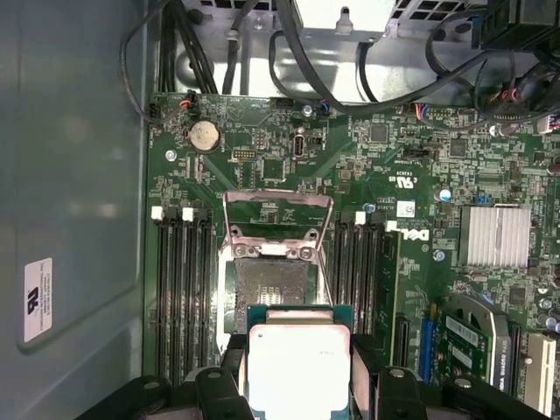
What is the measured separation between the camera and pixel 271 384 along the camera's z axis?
0.482 ft

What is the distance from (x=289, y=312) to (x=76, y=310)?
0.344 ft

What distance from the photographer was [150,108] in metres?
0.237

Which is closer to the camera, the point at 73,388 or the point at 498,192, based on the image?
the point at 73,388

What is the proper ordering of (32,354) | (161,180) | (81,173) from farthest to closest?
(161,180)
(81,173)
(32,354)

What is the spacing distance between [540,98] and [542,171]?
5.3cm

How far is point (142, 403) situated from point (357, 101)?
0.232m

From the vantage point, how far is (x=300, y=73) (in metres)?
0.261

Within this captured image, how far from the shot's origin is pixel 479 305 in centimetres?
19.9

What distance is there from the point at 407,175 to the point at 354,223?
54mm

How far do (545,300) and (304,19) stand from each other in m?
0.264

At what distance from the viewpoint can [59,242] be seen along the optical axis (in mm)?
152

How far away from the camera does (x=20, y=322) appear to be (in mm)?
129

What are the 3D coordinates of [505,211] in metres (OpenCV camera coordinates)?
(0.163, -0.003, 0.246)

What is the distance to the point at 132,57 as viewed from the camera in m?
0.218

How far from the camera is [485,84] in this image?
255 millimetres

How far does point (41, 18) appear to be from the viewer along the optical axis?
0.132 metres

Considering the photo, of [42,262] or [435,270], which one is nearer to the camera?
[42,262]

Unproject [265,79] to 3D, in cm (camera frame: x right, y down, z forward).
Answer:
(-1.0, -10.2, 26.0)

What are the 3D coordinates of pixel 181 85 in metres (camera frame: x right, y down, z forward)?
(-0.073, -0.098, 0.261)

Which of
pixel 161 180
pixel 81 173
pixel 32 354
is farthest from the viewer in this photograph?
pixel 161 180

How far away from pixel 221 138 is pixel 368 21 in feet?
0.407

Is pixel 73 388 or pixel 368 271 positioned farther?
pixel 368 271
